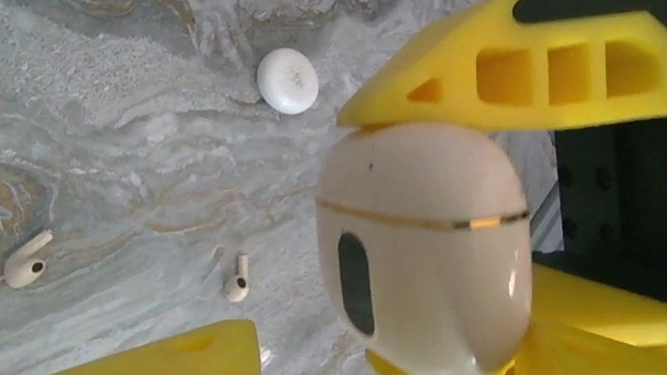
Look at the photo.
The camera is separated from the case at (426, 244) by 7.8 cm.
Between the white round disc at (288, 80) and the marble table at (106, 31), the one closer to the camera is the marble table.
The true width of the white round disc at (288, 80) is 4.6 cm.
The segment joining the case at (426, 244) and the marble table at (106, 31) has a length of 31.0 cm.
